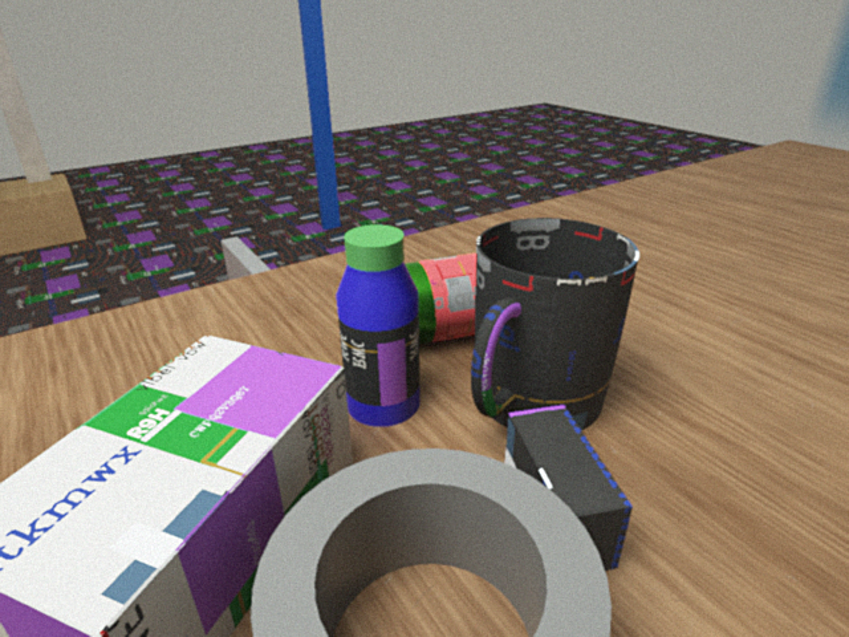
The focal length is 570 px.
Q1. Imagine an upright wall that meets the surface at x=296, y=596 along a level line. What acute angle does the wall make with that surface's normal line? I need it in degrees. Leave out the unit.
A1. 0

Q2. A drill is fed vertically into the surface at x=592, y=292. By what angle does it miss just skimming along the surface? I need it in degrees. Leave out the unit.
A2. 0

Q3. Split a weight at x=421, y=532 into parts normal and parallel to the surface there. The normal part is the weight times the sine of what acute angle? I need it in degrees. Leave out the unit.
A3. 0

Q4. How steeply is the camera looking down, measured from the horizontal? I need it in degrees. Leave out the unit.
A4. 30

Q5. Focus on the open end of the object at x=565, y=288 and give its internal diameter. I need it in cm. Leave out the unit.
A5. 8

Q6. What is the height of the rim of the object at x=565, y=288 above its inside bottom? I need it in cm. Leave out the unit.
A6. 9

